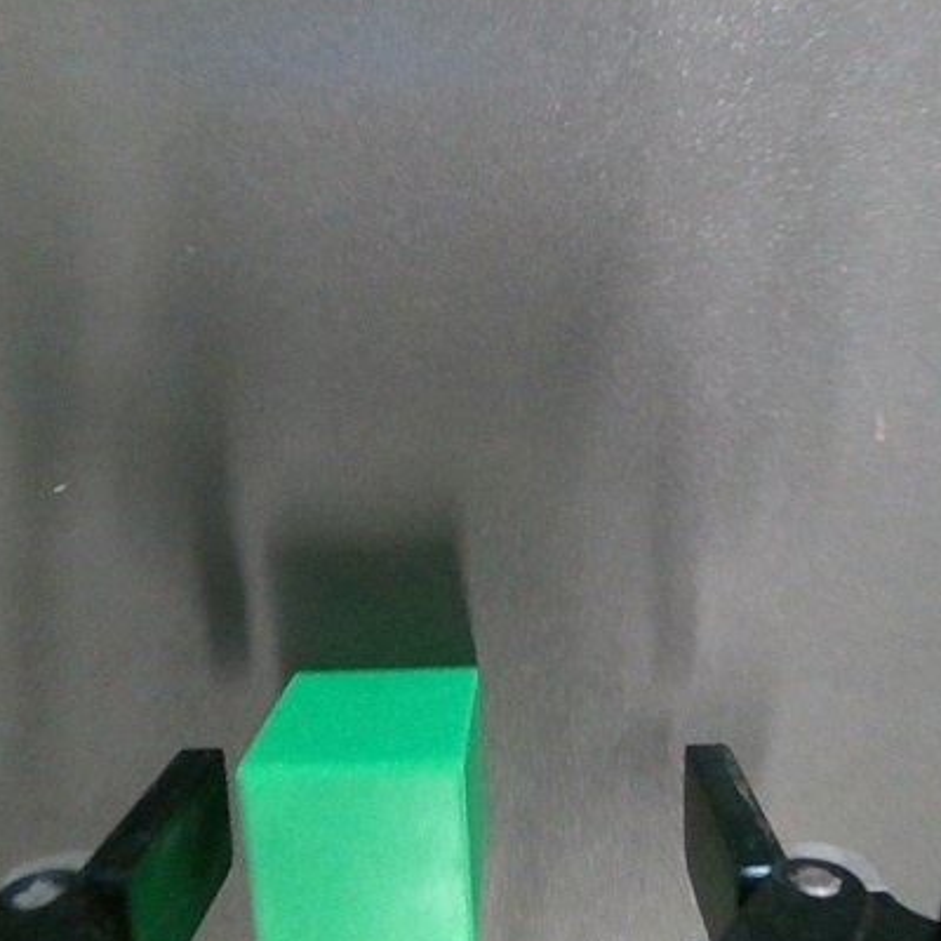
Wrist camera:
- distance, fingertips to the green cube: 3.4 cm
